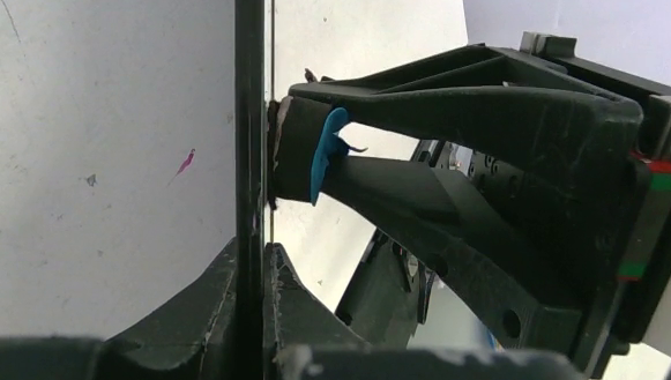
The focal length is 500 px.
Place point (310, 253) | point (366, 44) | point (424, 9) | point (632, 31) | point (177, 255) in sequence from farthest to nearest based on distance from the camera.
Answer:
point (632, 31) → point (424, 9) → point (366, 44) → point (310, 253) → point (177, 255)

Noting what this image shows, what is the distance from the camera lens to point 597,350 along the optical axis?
5.62 inches

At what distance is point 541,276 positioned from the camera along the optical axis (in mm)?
147

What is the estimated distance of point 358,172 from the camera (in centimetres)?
19.8

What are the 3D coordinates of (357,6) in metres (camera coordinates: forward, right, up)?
(0.405, 0.016, 0.147)

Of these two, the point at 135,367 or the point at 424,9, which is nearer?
the point at 135,367

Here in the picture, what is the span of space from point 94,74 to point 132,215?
0.064 m

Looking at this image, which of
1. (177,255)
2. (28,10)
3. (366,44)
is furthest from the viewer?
(366,44)

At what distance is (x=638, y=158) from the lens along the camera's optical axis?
4.88 inches

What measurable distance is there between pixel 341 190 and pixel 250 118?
98 mm

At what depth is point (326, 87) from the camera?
19.3 cm

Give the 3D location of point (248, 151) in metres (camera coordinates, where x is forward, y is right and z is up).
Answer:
(0.098, -0.017, 0.008)

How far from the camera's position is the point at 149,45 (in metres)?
0.221

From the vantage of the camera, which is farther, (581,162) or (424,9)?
(424,9)

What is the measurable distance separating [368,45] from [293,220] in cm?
17.9

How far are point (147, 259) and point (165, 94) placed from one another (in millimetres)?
79

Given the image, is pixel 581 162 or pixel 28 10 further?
pixel 28 10

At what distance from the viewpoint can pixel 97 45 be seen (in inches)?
7.75

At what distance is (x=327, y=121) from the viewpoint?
16.8cm

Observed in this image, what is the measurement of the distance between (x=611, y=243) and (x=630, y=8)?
24.99 inches

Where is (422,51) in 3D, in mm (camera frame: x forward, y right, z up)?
(547, 90, 147)

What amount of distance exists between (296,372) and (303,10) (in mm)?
331

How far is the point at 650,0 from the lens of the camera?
2.077ft
